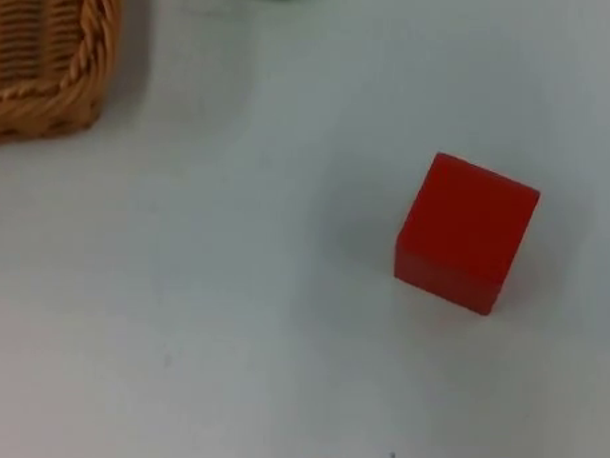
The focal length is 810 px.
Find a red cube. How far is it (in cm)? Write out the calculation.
Position in the image: (467, 233)
Edges: (436, 294), (488, 171)
Size in the image = √((488 - 436)² + (294 - 171)²) = 134 px
Real size ≈ 6.2 cm
Distance = focal length · real size / size in the image = 810 · 6.2 / 134 = 37.5 cm
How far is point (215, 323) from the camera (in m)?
0.378
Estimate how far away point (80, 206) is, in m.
0.395
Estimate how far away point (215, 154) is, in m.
0.405
